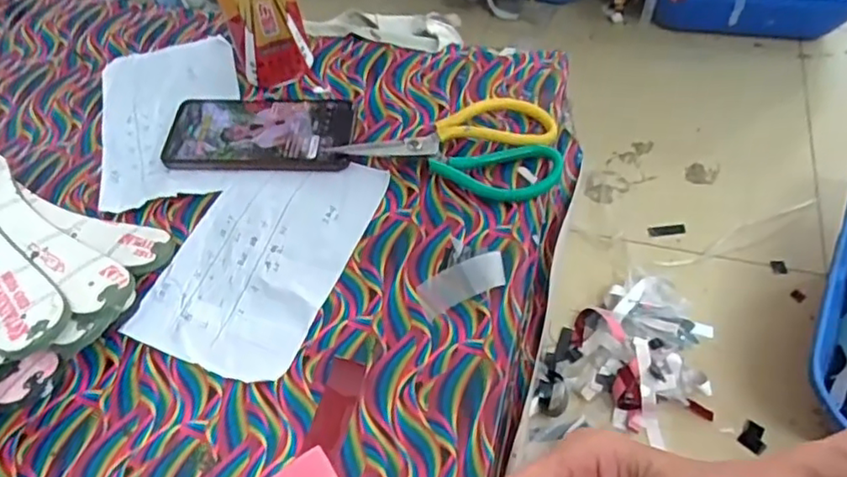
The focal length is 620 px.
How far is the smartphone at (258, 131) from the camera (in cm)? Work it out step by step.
Edge pixels: (167, 135), (352, 137)
Real size parallel to the image plane ≈ 16.3 cm
Size in pixels = √((352 − 167)² + (137 − 135)²) = 185 px
Depth = focal length × real size ÷ size in pixels = 620 × 16.3 ÷ 185 = 54.6 cm
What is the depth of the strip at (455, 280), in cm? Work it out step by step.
Edge pixels: (420, 302), (503, 263)
Real size parallel to the image plane ≈ 6.7 cm
Size in pixels = √((503 − 420)² + (302 − 263)²) = 92 px
Depth = focal length × real size ÷ size in pixels = 620 × 6.7 ÷ 92 = 45.2 cm
